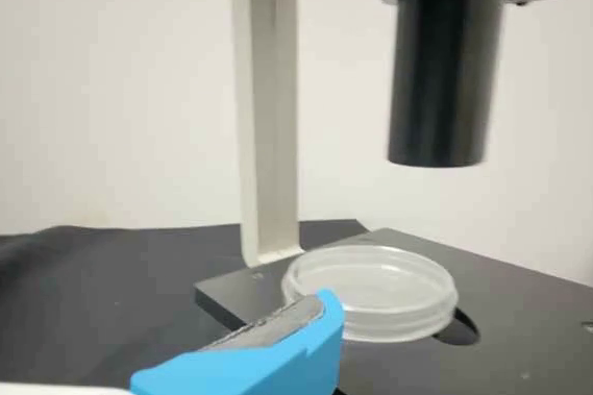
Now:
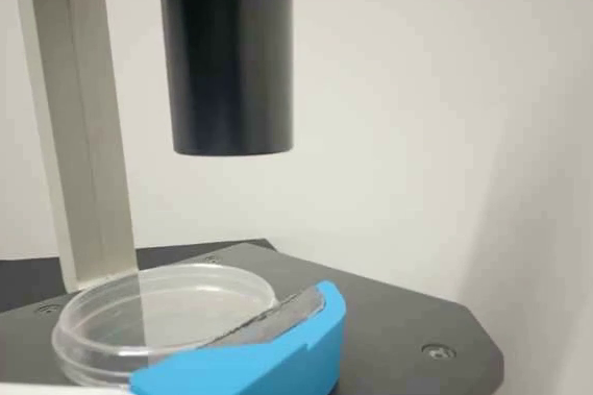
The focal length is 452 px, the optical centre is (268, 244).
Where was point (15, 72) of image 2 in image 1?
[148, 78]
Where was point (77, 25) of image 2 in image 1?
[283, 56]
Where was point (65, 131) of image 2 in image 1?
[263, 138]
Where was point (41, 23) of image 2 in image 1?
[260, 55]
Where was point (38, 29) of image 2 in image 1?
[258, 59]
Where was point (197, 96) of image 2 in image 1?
[417, 121]
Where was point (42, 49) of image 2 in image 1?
[258, 74]
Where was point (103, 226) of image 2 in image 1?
[278, 214]
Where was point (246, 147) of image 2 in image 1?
[448, 161]
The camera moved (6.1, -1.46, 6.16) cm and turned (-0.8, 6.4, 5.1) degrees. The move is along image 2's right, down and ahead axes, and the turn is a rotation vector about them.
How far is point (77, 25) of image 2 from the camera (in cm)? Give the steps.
In image 1: (283, 56)
Lens distortion: small
Corrected for the turn = (283, 56) rotated by (0.8, -6.4, -5.1) degrees = (215, 49)
Disparity in x = 215 − 77 = 138 px
Pixels from centre = 215 − 268 = -53 px
Depth = (focal length × move right − pixels from centre × move ahead) / disparity = (452 × 6.1 − (-53) × 6.16) / 138 = (2757.2 − (-326.48)) / 138 = 3083.68 / 138 = 22.3 cm
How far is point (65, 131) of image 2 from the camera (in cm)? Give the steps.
In image 1: (263, 138)
Lens distortion: small
Corrected for the turn = (263, 138) rotated by (0.8, -6.4, -5.1) degrees = (202, 134)
Disparity in x = 202 − 65 = 137 px
Pixels from centre = 202 − 268 = -66 px
Depth = (focal length × move right − pixels from centre × move ahead) / disparity = (452 × 6.1 − (-66) × 6.16) / 137 = (2757.2 − (-406.56)) / 137 = 3163.76 / 137 = 23.1 cm
